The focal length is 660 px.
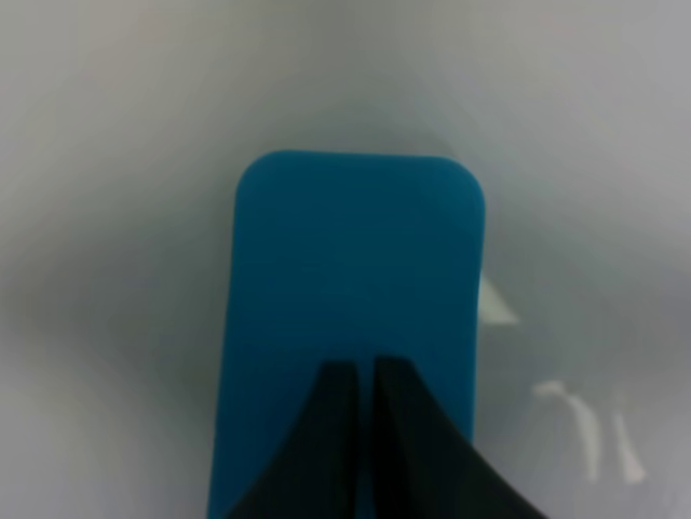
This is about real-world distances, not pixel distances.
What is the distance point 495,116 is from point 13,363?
131mm

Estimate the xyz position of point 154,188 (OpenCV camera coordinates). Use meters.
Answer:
(-0.048, -0.018, 0.164)

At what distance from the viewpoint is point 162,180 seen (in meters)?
0.164

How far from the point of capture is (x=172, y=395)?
0.511ft

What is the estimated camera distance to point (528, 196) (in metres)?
0.157

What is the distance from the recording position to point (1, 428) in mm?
158

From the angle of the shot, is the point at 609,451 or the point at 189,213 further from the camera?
the point at 189,213

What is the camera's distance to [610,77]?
0.527 ft

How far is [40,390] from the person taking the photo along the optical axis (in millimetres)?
159

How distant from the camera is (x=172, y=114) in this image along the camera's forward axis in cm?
16.7

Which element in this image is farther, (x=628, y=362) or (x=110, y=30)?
(x=110, y=30)

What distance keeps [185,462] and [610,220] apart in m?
0.114

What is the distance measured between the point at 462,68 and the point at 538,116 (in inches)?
0.86

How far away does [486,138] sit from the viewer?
0.160m

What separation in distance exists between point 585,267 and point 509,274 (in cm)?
1.8

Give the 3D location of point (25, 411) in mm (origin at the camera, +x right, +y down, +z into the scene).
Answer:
(-77, 36, 158)

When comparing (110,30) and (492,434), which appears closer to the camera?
(492,434)

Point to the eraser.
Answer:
(356, 260)
